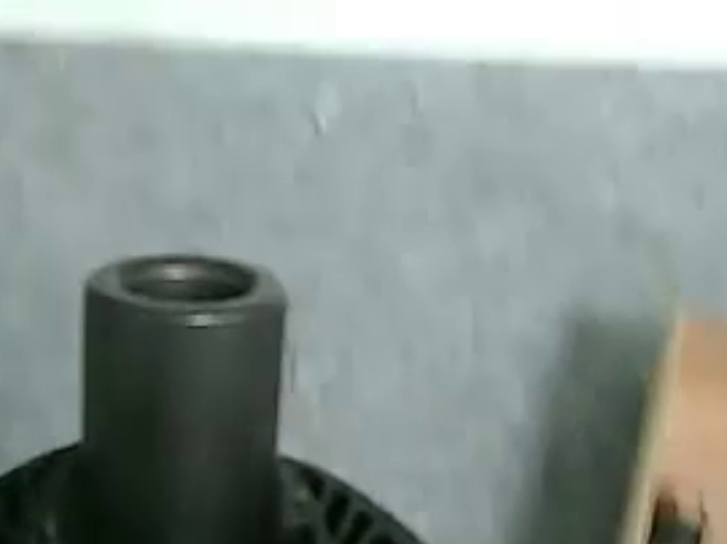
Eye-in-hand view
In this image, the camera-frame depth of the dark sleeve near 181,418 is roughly 101 mm.
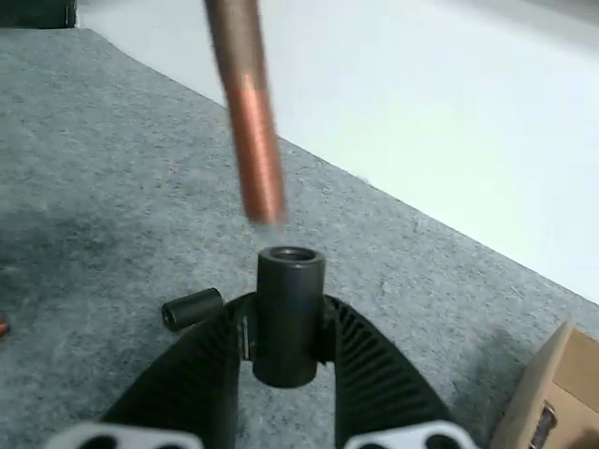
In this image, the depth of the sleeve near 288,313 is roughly 113 mm.
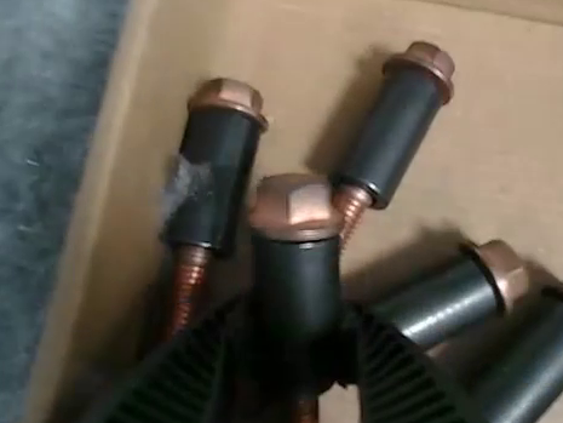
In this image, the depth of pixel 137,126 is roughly 108 mm.
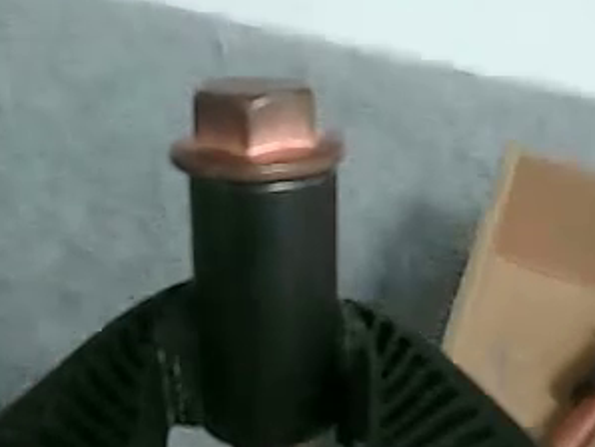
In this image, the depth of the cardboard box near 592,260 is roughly 326 mm.
